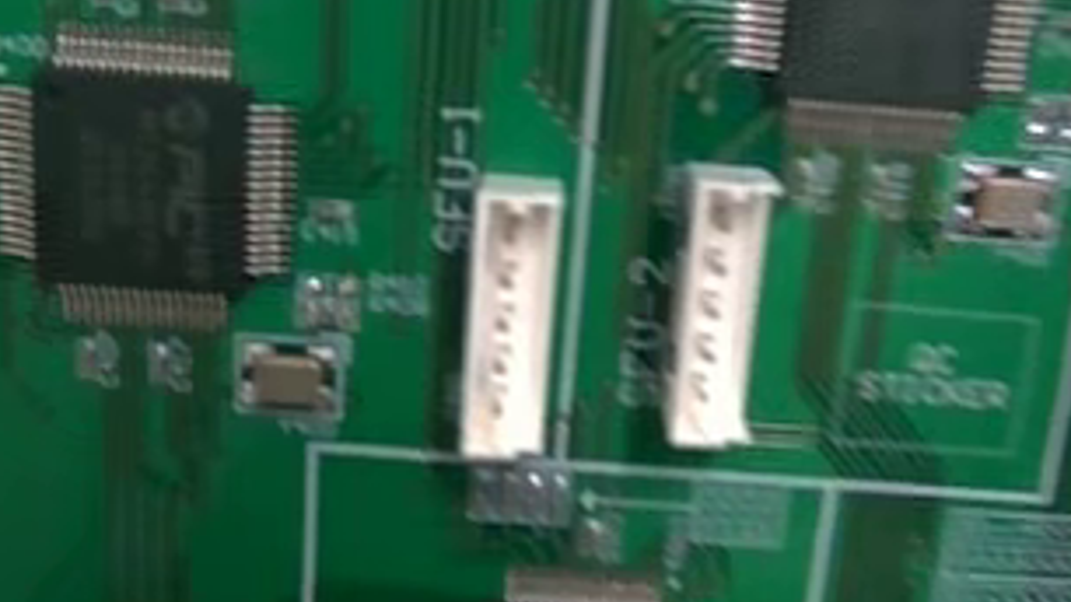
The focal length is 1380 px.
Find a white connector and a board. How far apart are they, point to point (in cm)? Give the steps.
White connector: pixel (726, 232), depth ≈ 6.3 cm
Board: pixel (264, 1), depth ≈ 6.2 cm
Difference across the image ≈ 2.3 cm
Depth difference = 6.3 - 6.2 = 0.1 cm
Distance = √(difference across the image² + depth difference²) = √(2.3² + 0.1²) = 2.3 cm
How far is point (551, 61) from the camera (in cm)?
6.3
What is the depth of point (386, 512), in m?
0.069
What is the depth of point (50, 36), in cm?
6.2
